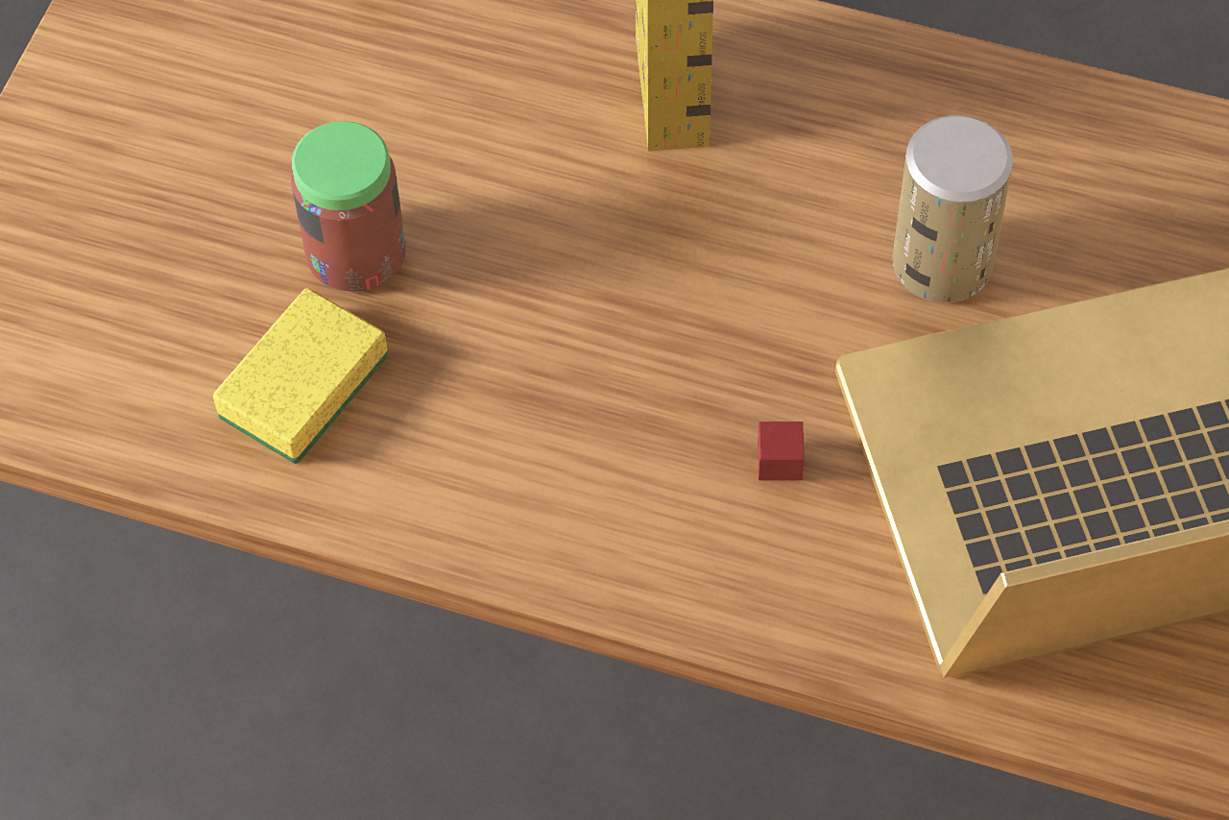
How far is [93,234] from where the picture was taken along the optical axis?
5.907 feet

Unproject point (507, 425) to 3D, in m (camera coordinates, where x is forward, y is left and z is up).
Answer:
(1.721, 0.068, -0.010)

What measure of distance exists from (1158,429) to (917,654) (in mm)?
218

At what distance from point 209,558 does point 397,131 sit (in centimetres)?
74.2

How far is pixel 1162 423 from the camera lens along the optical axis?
170.0 cm

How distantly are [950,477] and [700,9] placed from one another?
1.093ft

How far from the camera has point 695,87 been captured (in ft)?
5.816

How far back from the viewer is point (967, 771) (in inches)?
92.60

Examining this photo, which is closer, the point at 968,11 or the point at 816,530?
the point at 816,530

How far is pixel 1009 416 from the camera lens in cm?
170.5

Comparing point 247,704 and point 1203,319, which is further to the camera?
point 247,704

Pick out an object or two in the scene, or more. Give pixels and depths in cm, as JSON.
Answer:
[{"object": "jar", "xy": [348, 205], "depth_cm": 169.0}, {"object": "sponge", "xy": [301, 375], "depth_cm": 170.9}]

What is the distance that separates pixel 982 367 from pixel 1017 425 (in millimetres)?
47

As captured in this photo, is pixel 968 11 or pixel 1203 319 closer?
pixel 1203 319

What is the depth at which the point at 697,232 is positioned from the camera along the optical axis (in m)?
1.795

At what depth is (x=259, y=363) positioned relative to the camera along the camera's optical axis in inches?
67.48

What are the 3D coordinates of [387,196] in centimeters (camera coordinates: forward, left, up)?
(170.6, 14.3, 13.5)

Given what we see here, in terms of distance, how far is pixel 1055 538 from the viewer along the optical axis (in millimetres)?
1660
